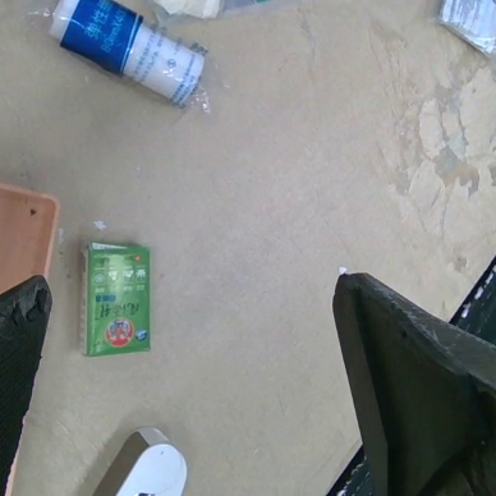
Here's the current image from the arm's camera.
The longest measurement of the small green box @ (118, 297) is around 58 millimeters.
The real width of the small green box @ (118, 297) is roughly 34 millimeters.
In this image, the depth of the small green box @ (118, 297) is roughly 288 millimeters.
